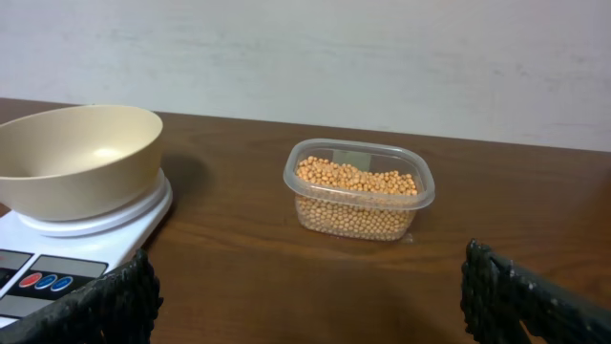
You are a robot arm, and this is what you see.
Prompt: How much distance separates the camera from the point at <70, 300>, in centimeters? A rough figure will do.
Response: 7

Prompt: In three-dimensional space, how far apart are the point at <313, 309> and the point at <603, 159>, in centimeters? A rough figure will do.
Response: 63

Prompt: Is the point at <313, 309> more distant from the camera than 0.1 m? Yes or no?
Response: Yes

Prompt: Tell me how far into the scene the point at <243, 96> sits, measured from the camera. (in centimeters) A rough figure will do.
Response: 60

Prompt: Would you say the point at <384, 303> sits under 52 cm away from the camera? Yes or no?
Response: Yes

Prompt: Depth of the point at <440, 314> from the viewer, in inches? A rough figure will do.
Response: 11

